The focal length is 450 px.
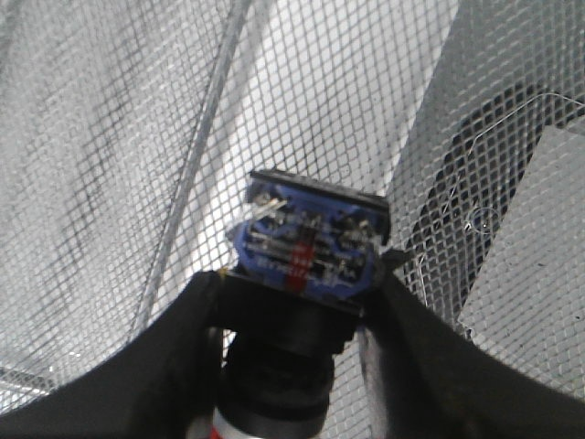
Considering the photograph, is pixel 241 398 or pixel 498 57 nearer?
pixel 241 398

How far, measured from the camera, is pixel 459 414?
0.198 feet

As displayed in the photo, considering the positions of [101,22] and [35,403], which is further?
[101,22]

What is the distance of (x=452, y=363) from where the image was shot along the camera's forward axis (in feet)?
0.239

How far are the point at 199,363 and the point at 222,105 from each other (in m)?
0.158

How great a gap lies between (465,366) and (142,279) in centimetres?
21.0

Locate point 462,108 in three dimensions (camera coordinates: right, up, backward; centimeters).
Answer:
(8.5, 4.5, -22.5)

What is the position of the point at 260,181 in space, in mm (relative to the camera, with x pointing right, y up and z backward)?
(-8, 4, -111)

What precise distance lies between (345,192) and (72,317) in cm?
20.9

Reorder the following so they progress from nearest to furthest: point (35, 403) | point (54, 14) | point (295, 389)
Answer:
point (35, 403)
point (295, 389)
point (54, 14)

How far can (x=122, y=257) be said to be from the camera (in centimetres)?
24.5

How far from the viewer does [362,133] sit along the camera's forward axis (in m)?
0.226

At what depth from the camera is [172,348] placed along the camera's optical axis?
0.254 feet

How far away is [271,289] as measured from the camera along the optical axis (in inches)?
4.08

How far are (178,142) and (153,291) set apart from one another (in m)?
0.085

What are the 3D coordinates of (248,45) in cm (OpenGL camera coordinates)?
(-2.2, 7.6, -22.1)

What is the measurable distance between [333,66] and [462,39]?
6.3 centimetres

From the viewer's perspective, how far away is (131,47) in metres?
0.220

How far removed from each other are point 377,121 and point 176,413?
0.177 m

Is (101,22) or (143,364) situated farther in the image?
(101,22)

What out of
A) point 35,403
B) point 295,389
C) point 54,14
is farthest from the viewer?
point 54,14

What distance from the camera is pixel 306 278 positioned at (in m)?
0.103

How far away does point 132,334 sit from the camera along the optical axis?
25.0 centimetres
